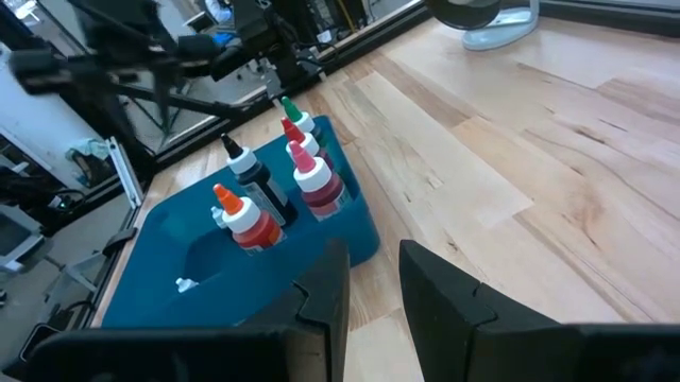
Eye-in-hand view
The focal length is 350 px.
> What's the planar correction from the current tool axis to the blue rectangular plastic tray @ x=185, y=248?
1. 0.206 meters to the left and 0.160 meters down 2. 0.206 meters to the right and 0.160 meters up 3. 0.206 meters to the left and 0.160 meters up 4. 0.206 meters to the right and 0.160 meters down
1. 0.206 meters to the left and 0.160 meters down
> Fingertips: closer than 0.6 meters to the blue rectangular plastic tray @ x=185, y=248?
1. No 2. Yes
2. Yes
